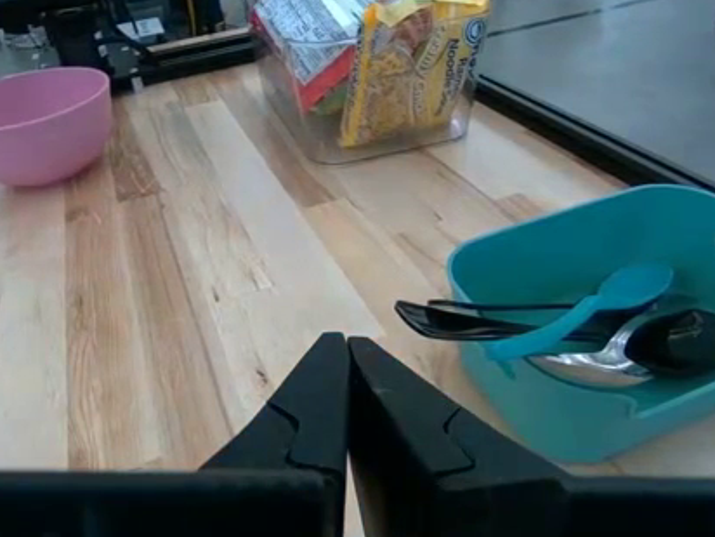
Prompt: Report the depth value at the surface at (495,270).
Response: 294 mm

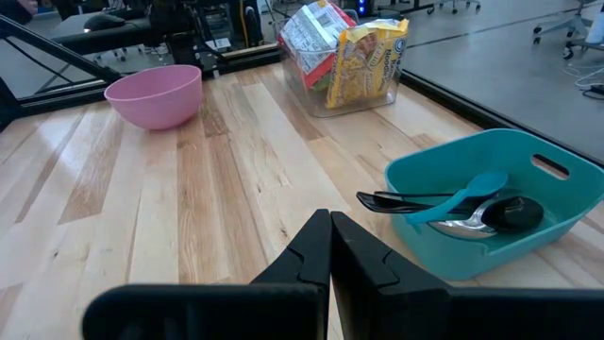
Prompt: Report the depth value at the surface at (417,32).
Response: 3795 mm

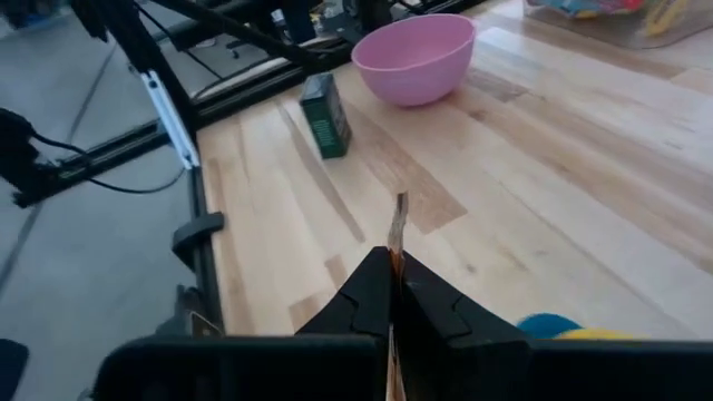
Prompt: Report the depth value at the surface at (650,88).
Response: 372 mm

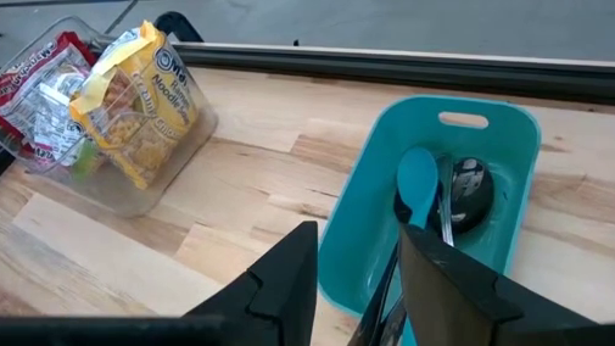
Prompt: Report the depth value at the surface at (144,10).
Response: 2872 mm

